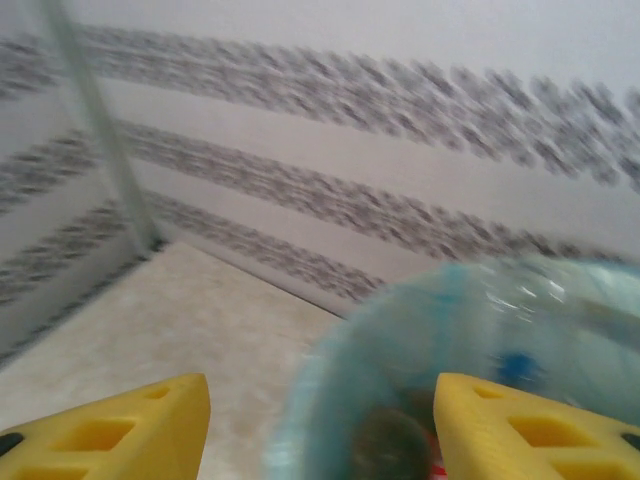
Operator: what's the real distance the spot at pixel 353,405 to the blurred liner at pixel 450,320
[inches] Round it. Tell me briefly.
Robot: Straight line: 4 in.
Operator: Depth to the blurred liner at pixel 450,320, please. [inches] Round it. Tell me briefly.
Robot: Roughly 11 in.
Operator: Camera-to-blue cap at pixel 518,368 range? [inches] Round it. Tell me briefly.
Robot: That's 12 in.
Operator: does the spot at pixel 348,233 exceed 27 in in distance from the camera
(Y/N)
Robot: N.
Operator: The spot at pixel 562,276 or the spot at pixel 536,360, farther from camera? Tell me briefly.
Robot: The spot at pixel 536,360 is farther.
Operator: Is the spot at pixel 353,405 in excess of 7 in from the lens? (Y/N)
Robot: Y.
Operator: If I drew a straight line from the spot at pixel 593,380 to the blue cap at pixel 518,368, how long would it be? [inches] Round it. Tell me briefly.
Robot: Roughly 2 in.
Operator: depth check: the spot at pixel 61,315 vs the spot at pixel 593,380, which is farther
Tell me briefly.
Robot: The more distant is the spot at pixel 61,315.
